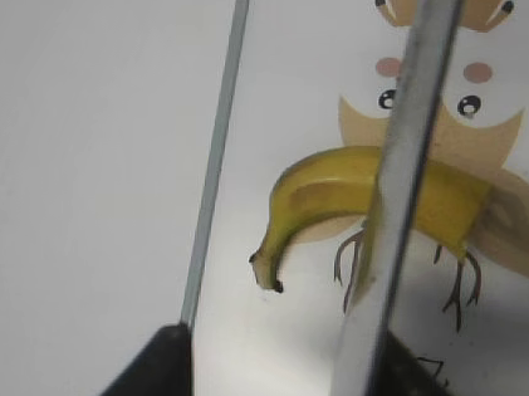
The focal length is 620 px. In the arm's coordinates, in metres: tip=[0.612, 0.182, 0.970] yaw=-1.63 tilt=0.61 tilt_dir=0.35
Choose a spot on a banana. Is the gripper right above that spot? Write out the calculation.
Banana: at (329, 185)
Going straight down, the gripper lands at: (372, 351)
Gap right in the image ≈ -0.013 m
Gap up in the image ≈ 0.074 m
Image right, in the arm's axes = (cos(yaw), sin(yaw)) = (cos(-1.63), sin(-1.63)) = (-0.059, -0.998)
Image up, in the arm's axes = (-sin(yaw), cos(yaw)) = (0.998, -0.059)
Move = gap right · image right + gap up · image up = -0.013 · (-0.059, -0.998) + 0.074 · (0.998, -0.059) = (0.075, 0.009) m
Goal = tip + move = (0.612, 0.182) + (0.075, 0.009) = (0.687, 0.191) m
Length of the move = √(0.075² + 0.009²) = 0.076 m
Lined up (within 0.02 m)? 0.076 ≥ 0.02, so no
